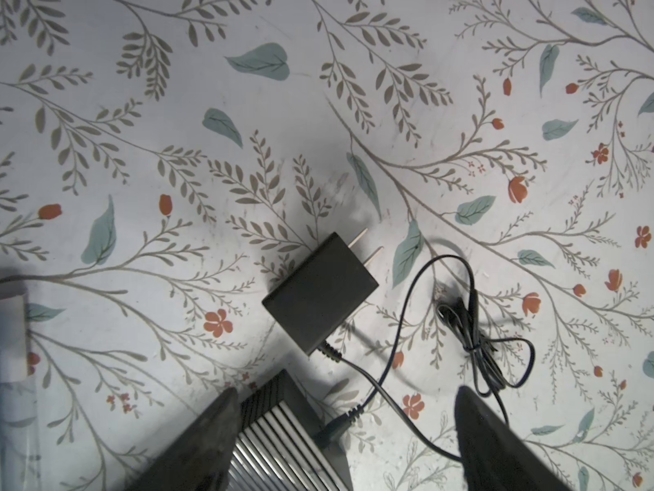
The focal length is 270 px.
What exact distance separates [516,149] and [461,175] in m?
0.04

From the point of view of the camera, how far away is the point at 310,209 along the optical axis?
159mm

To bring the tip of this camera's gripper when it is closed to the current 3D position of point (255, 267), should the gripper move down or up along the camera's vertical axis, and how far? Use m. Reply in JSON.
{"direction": "up", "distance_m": 0.040}

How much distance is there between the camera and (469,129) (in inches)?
6.68

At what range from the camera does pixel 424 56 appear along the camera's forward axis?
164 millimetres

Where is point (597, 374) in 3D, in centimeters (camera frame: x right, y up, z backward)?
(20.3, -9.0, -19.2)

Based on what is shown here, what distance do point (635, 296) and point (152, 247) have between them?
1.087 feet

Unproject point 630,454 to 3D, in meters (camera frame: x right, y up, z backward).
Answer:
(0.240, -0.154, -0.200)

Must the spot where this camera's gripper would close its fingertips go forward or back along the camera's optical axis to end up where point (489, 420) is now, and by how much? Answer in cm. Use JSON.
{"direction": "back", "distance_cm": 2.1}

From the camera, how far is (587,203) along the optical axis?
0.605 ft

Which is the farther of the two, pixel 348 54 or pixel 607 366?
pixel 607 366

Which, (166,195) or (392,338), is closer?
(166,195)

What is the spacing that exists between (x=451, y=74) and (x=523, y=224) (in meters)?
0.10

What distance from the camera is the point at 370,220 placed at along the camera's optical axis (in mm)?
164

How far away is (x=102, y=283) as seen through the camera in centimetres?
14.7

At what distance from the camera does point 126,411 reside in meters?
0.15

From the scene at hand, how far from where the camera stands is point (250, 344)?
0.16m

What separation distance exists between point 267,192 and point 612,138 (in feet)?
0.81

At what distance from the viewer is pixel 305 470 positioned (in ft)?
0.44

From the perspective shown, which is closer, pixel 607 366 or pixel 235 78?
pixel 235 78

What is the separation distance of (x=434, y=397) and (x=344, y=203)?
0.428 ft

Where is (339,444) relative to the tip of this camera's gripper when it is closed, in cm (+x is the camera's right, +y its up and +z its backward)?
(0.2, -6.2, -7.4)

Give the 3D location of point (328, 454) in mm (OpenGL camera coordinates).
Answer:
(1, -100, -142)

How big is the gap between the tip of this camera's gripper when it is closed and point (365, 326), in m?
0.07
